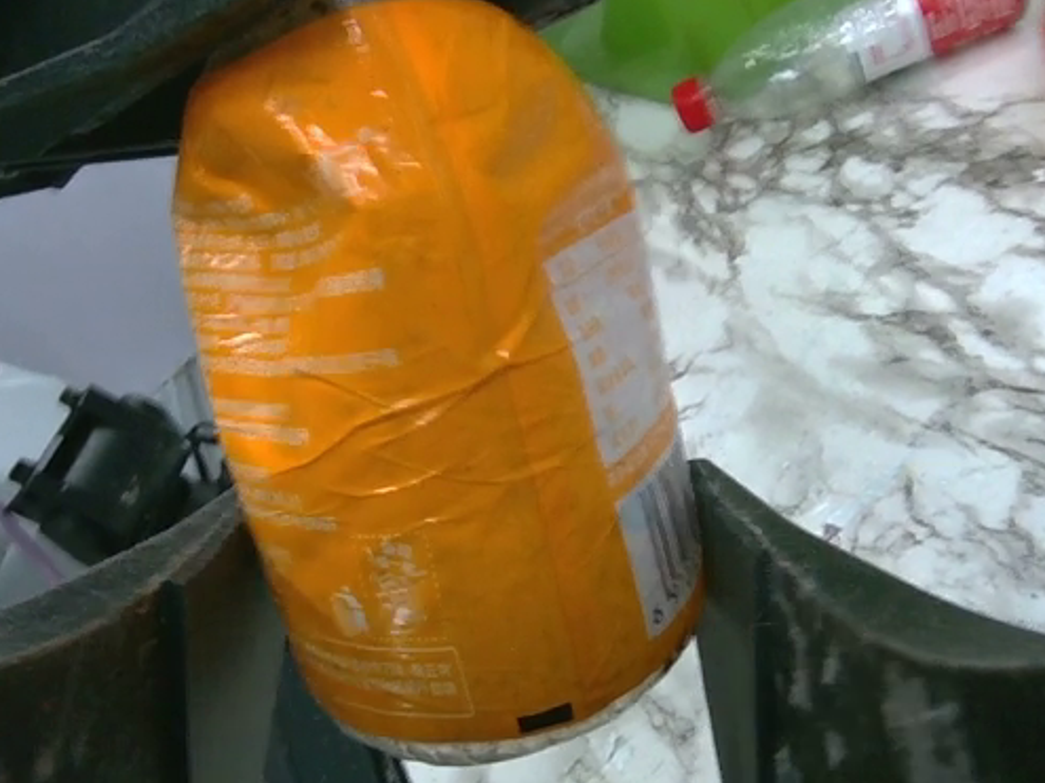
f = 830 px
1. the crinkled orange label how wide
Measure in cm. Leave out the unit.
5.8
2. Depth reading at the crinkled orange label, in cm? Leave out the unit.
9.3
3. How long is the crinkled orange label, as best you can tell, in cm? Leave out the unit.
8.8
